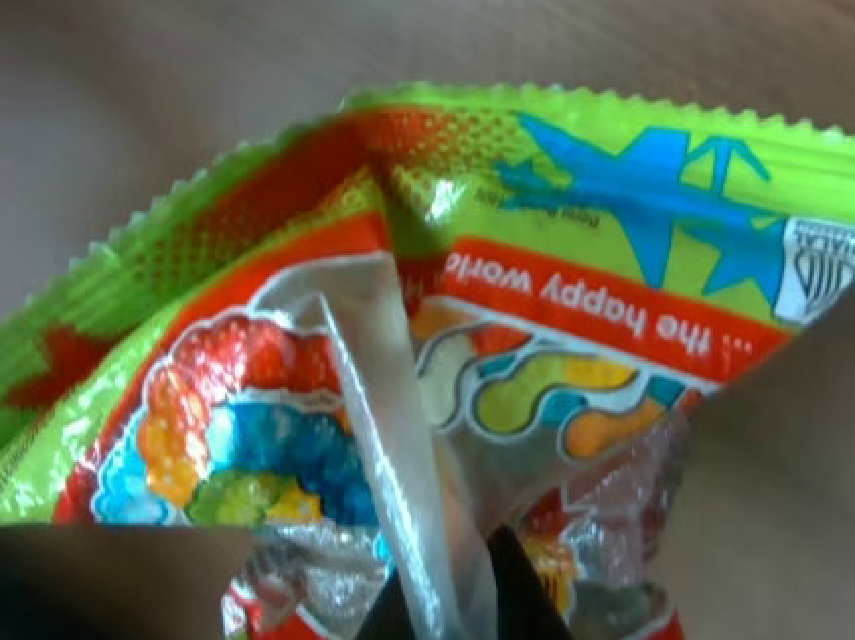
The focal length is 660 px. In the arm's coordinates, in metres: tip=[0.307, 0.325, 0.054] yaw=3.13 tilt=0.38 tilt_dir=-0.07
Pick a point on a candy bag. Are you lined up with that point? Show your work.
Candy bag: pixel (171, 393)
Where the gripper would land: (579, 356)
Offset right in the picture ≈ -0.040 m
Offset up in the picture ≈ 0.023 m, ignoring height (the point only appears below the landing spot because of the viewpoint)
Picture right, in the arm's axes = (cos(yaw), sin(yaw)) = (cos(3.13), sin(3.13)) = (-1.000, 0.012)
Picture up, in the arm's axes = (-sin(yaw), cos(yaw)) = (-0.012, -1.000)
Move = offset right · picture right + offset up · picture up = -0.040 · (-1.000, 0.012) + 0.023 · (-0.012, -1.000) = (0.040, -0.023) m
Target = tip + move = (0.307, 0.325) + (0.040, -0.023) = (0.347, 0.302) m
Distance to move = √(0.040² + (-0.023)²) = 0.046 m
Lined up (within 0.02 m)? 0.046 ≥ 0.02, so no
